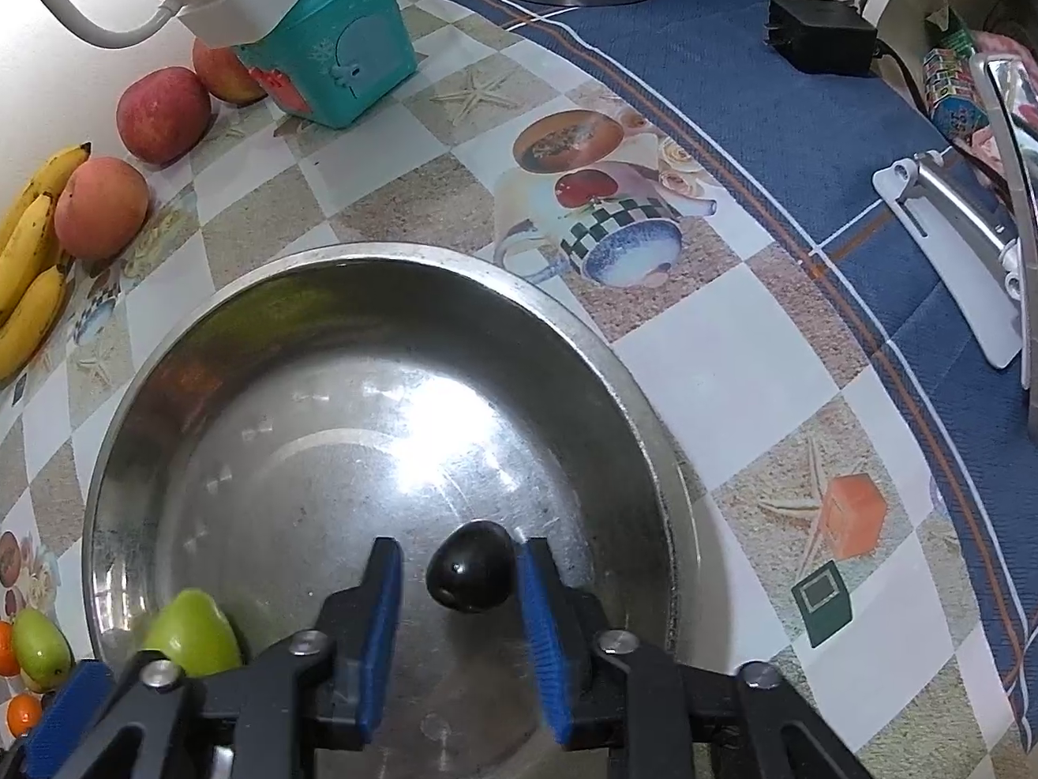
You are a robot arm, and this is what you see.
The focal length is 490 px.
<question>After a 180-degree roll of the camera about its lens axis, is the small dark round fruit at <474, 563> pictured to the right or left of the green fruit at <192, 631>?</question>
<answer>Left</answer>
<question>If a cursor that belongs on the green fruit at <192, 631> sat on the small dark round fruit at <474, 563> instead, which way would it be off, right or left?</question>
<answer>Right</answer>
<question>If I pad the canvas so the steel bowl at <346, 396> ends up centred, which side needs no padding, right or left?</question>
<answer>Right</answer>
<question>To remove the part of the steel bowl at <346, 396> from the shot by discarding one half, left or right, which half goes?</question>
<answer>Left</answer>
